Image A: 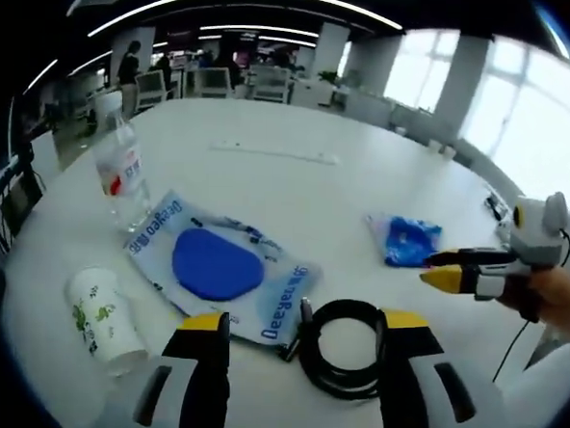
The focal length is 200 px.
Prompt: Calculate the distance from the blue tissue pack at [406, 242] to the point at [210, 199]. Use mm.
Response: Around 308 millimeters, point to point.

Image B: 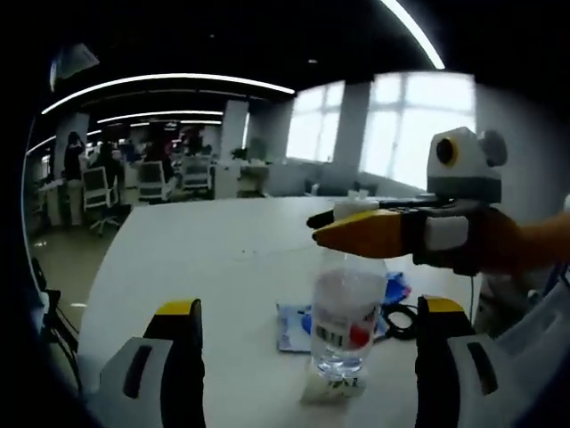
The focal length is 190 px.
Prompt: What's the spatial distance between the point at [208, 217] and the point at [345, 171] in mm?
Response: 2526 millimeters

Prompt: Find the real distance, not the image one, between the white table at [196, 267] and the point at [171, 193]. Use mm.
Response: Close to 2499 millimeters.

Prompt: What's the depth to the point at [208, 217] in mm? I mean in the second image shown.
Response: About 737 millimeters from the camera.

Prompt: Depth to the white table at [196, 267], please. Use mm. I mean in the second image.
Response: 422 millimeters, roughly.

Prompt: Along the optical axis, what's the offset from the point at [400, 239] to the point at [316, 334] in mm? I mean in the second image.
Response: The point at [316, 334] sits 44 millimeters further back.

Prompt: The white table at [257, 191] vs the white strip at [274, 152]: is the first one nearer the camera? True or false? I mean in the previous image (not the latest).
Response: true

